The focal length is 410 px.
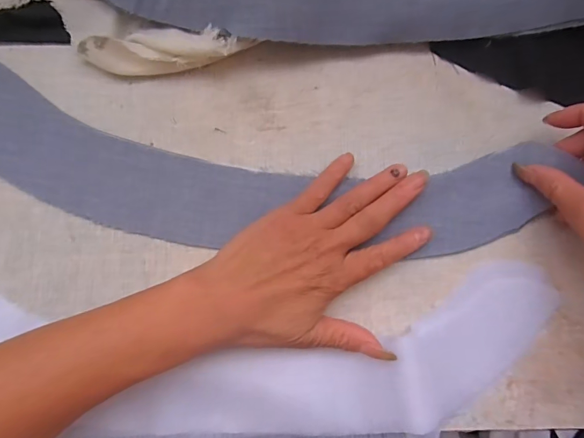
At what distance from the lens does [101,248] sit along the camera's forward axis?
0.945 feet

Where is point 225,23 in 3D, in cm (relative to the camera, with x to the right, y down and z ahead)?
(-4.6, -13.5, 27.1)

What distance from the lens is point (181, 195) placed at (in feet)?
0.944

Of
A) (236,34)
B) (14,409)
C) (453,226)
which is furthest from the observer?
(453,226)

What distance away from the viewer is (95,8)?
0.283 m

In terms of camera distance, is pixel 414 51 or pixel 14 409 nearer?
pixel 14 409

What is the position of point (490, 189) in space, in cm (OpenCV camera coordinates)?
(14.6, -2.3, 30.2)

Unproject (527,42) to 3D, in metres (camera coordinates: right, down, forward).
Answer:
(0.182, -0.136, 0.304)

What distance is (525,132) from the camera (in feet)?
1.018

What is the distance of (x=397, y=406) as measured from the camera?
0.921ft

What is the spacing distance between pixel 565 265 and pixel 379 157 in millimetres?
157

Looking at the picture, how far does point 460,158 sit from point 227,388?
235mm

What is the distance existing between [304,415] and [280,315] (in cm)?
8.1

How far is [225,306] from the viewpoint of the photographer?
252 mm

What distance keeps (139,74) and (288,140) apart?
0.116m

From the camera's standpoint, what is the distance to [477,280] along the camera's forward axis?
302 millimetres

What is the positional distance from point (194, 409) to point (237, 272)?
10.4 centimetres

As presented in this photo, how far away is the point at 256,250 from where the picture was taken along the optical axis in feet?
0.875

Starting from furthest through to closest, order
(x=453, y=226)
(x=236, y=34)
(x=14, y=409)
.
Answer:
1. (x=453, y=226)
2. (x=236, y=34)
3. (x=14, y=409)

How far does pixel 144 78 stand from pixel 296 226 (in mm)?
156

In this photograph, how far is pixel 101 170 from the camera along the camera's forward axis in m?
0.286

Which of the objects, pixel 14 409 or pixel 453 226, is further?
pixel 453 226
